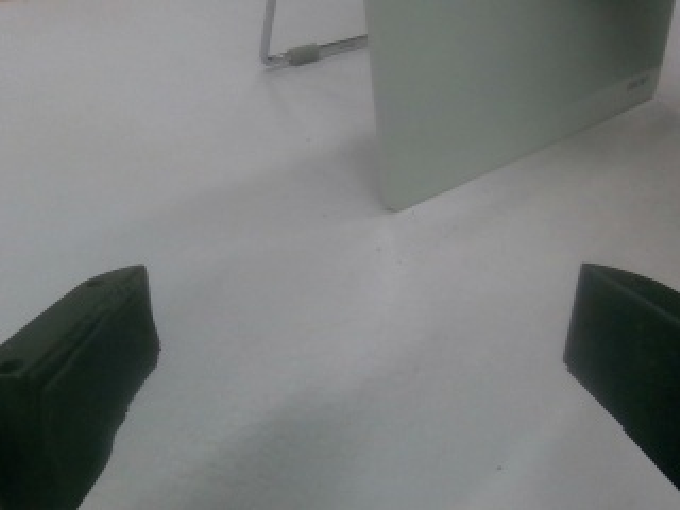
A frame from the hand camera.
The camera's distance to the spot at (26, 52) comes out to twenty-eight centimetres.
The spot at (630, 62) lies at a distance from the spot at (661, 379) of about twenty-six centimetres.
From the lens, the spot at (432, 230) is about twenty centimetres away.
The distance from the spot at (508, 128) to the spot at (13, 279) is twenty-two centimetres.
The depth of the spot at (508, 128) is twenty-three centimetres.
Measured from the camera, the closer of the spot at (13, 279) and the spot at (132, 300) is the spot at (132, 300).
